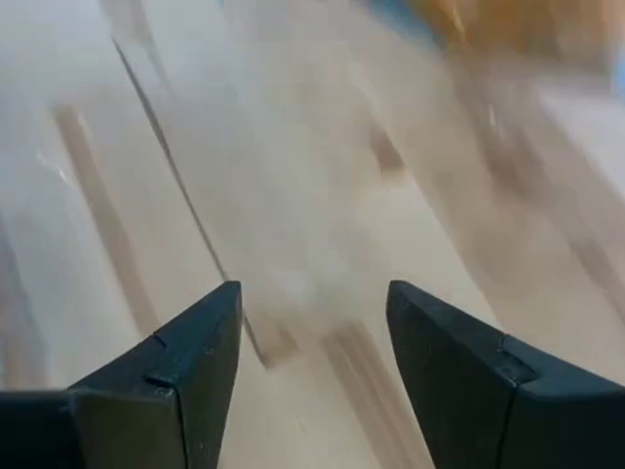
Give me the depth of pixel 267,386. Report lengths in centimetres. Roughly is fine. 17 centimetres
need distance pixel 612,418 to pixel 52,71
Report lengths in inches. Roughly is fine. 10 inches
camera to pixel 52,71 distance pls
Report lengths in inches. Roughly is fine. 8 inches
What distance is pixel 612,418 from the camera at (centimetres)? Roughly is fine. 5 centimetres
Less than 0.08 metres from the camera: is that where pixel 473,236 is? no
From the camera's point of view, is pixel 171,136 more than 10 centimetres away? yes
